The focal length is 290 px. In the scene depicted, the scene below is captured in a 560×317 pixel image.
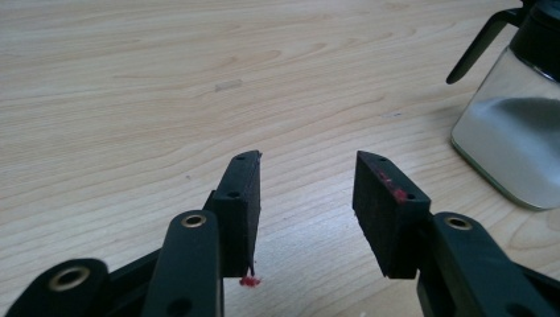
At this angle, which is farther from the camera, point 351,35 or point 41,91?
point 351,35

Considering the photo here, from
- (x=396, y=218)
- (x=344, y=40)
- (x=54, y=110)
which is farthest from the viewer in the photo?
(x=344, y=40)

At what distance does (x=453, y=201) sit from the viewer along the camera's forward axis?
0.161 meters

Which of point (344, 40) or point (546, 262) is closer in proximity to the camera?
point (546, 262)

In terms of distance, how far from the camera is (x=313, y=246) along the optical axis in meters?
0.138

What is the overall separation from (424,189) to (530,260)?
0.186 ft

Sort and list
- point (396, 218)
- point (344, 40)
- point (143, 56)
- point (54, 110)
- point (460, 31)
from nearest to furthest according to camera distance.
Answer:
point (396, 218), point (54, 110), point (143, 56), point (344, 40), point (460, 31)

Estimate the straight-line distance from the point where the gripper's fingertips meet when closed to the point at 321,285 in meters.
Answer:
0.052

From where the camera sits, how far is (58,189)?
0.151 metres

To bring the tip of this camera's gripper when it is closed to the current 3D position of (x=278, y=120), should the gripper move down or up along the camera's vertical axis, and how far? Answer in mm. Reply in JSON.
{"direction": "up", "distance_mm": 32}

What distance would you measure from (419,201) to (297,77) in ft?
0.609

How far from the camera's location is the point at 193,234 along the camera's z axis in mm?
64

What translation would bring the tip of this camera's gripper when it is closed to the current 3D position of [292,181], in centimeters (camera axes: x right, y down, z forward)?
(-0.3, 0.7, 5.1)

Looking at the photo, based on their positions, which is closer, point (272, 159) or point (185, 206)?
point (185, 206)

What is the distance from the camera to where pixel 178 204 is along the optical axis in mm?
149

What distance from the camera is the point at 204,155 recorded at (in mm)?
173

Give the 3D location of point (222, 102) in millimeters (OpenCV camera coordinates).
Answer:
(-41, -41, 209)

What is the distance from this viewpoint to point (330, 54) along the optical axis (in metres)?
0.267

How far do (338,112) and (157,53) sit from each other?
0.166 meters

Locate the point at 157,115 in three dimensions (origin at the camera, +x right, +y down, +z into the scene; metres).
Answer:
(-0.083, -0.029, 0.195)

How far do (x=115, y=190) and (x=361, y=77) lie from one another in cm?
20.2

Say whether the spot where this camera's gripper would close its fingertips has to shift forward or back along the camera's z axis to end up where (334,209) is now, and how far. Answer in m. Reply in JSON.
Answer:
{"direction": "forward", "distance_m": 0.041}

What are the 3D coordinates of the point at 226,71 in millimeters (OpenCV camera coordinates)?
(-43, -71, 236)

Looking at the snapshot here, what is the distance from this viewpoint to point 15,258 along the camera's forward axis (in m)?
0.125

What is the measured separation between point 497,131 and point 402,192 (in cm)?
13.6

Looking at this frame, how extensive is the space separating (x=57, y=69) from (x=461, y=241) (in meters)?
0.283

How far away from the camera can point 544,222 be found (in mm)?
155
